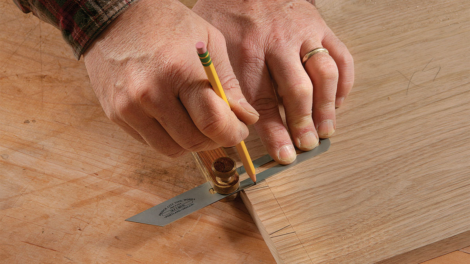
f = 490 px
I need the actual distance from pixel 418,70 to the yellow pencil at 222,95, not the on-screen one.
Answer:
about 21.0 cm
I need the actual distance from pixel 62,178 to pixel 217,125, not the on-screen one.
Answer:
about 16.9 cm
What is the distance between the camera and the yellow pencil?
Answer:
about 33.4 cm
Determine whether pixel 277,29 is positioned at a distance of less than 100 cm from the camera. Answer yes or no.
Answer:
yes
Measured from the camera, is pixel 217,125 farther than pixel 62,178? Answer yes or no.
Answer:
no
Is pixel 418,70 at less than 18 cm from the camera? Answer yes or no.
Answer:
no
